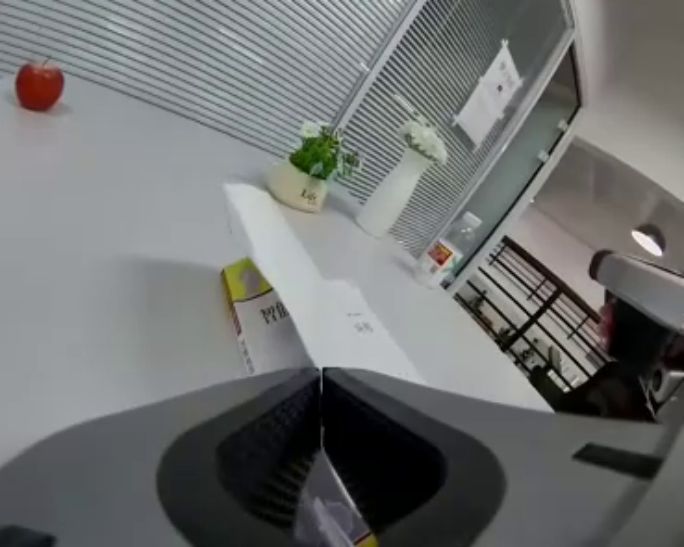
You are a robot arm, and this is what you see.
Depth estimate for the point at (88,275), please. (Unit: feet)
Approximately 0.6 feet.
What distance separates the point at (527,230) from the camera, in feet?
Approximately 16.2 feet.
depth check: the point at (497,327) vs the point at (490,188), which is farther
The point at (497,327).
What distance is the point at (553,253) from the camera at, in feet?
Approximately 15.5 feet.
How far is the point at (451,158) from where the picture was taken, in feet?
Approximately 4.5 feet.
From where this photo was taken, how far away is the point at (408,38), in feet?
Approximately 2.6 feet.
